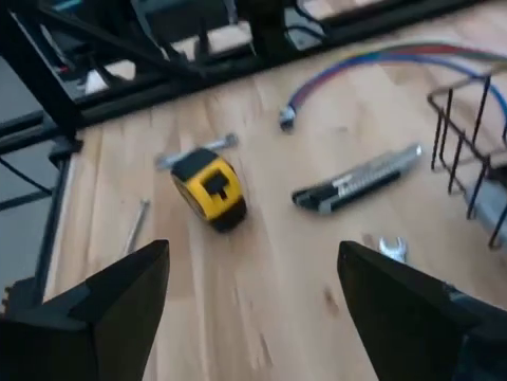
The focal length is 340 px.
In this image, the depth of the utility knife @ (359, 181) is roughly 14 in.
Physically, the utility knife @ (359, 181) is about 6 in in length.
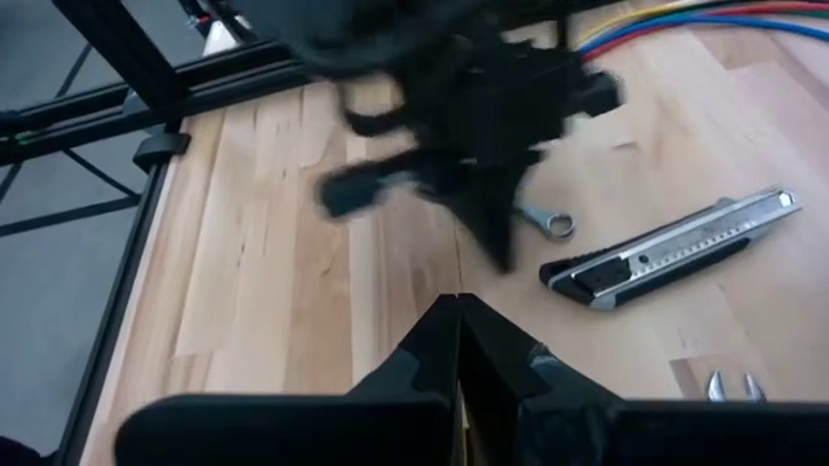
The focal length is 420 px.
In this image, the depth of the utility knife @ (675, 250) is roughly 9 in.
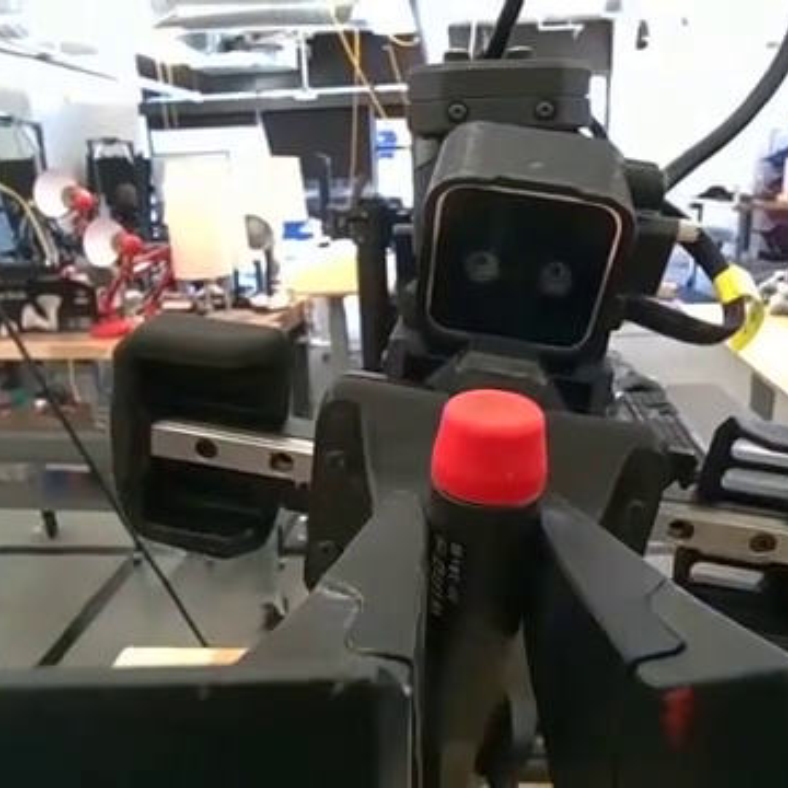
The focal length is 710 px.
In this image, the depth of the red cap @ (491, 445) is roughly 3 in.
